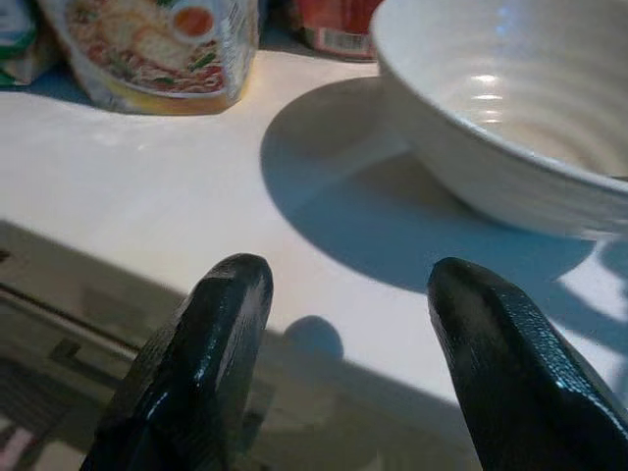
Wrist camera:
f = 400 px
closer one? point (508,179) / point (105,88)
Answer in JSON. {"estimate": "point (508,179)"}
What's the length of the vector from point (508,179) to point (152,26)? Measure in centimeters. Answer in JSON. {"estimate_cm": 16.8}
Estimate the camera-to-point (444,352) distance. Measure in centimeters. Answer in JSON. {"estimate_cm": 9.3}
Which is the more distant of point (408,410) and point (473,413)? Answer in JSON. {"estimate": "point (408,410)"}
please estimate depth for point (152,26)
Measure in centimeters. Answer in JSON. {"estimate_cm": 18.2}
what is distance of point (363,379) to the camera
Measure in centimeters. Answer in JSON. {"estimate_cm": 14.4}
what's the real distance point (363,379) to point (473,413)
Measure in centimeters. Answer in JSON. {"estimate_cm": 6.9}
